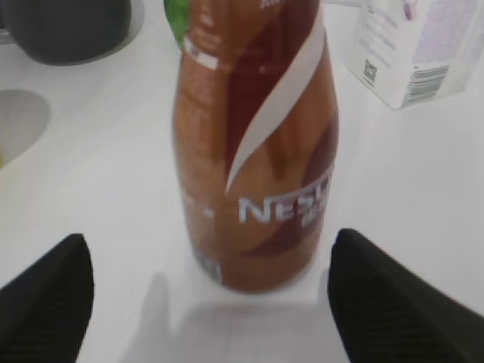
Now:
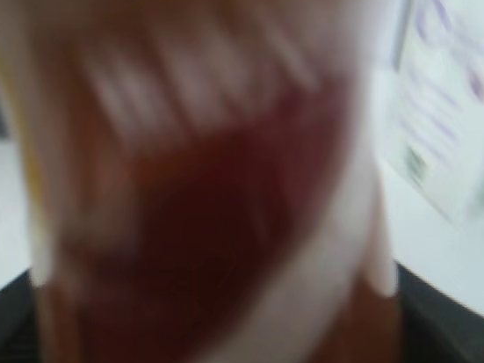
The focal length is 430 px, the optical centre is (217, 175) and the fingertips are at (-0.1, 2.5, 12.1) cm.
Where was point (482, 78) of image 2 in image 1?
[410, 5]
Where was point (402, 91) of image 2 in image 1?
[363, 19]
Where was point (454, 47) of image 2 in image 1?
out of view
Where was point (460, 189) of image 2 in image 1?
[398, 84]
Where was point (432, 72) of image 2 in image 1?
[381, 3]
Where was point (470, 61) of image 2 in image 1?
out of view
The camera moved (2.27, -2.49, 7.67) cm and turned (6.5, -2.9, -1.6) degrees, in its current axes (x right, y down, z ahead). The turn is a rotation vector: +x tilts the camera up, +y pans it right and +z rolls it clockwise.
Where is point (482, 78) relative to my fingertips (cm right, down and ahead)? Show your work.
In image 1: (410, 5)
Lens distortion: small
Corrected for the turn = (410, 5) rotated by (-6.5, 2.9, 1.6) degrees = (433, 61)
Disparity in x = 433 - 482 = -49 px
Pixels from centre = 433 - 217 = 216 px
Depth = (focal length * move right - pixels from centre * move ahead) / disparity = (430 * 2.27 - 216 * 7.67) / (-49) = (976.1 - 1656.72) / (-49) = -680.62 / (-49) = 13.9 cm
Right of the camera = (x - centre x) * depth / focal length = (482 - 217) * 13.9 / 430 = 8.6 cm
Down from the camera = (y - centre y) * depth / focal length = (78 - 175) * 13.9 / 430 = -3.1 cm
From the fingertips = (right, down, depth) - fingertips = (8.6, -3.1, 13.9) - (-0.1, 2.5, 12.1) = (8.7, -5.6, 1.8) cm
Between the fingers? no
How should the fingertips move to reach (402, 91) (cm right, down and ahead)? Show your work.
In image 1: (363, 19)
Lens distortion: small, but there's too little parallax to triangulate reliably
Depth: about 18.4 cm
Right of the camera = (x - centre x) * depth / focal length = (402 - 217) * 18.4 / 430 = 7.9 cm
Down from the camera = (y - centre y) * depth / focal length = (91 - 175) * 18.4 / 430 = -3.6 cm
From the fingertips = (right, down, depth) - fingertips = (7.9, -3.6, 18.4) - (-0.1, 2.5, 12.1) = (8.0, -6.1, 6.3) cm
Between the fingers? no
